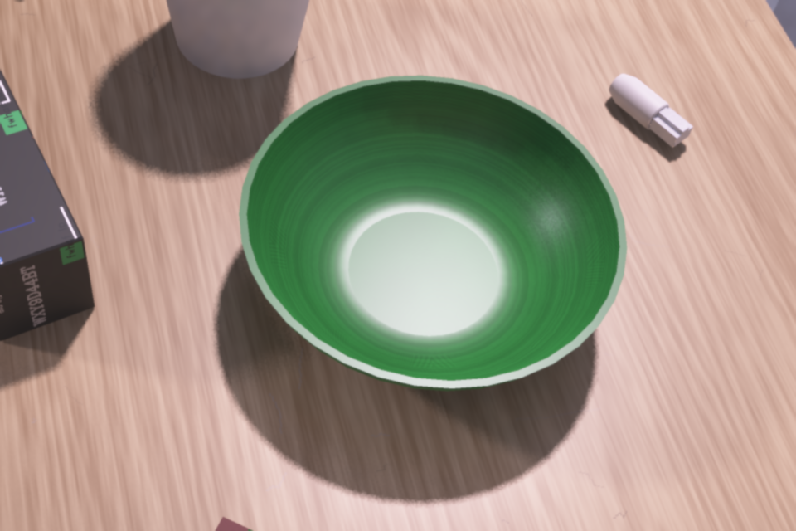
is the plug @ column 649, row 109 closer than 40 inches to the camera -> yes
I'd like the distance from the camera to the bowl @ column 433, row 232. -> That's 20.7 inches.
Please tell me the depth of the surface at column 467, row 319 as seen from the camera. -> Around 19.7 inches.
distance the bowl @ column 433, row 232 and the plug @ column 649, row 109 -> Looks like 4.9 inches.
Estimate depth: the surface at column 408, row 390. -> That's 19.0 inches.
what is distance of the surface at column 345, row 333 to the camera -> 19.1 inches.
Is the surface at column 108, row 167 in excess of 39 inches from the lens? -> no
